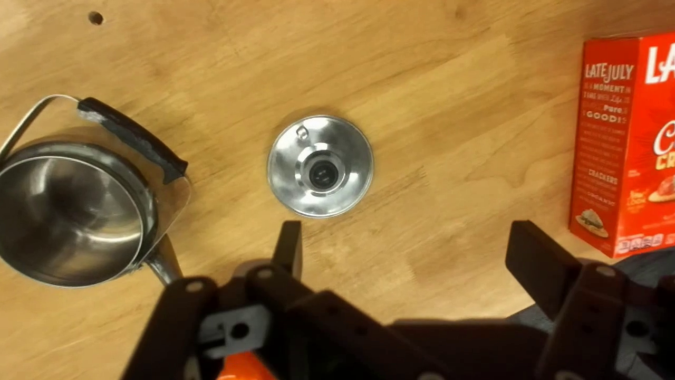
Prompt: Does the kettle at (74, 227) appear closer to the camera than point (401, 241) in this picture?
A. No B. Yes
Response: B

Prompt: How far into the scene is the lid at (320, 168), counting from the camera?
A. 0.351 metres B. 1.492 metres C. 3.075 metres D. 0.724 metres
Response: A

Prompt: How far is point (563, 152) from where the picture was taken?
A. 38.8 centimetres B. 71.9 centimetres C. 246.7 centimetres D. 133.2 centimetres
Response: A

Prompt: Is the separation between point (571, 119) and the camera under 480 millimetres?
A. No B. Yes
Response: B

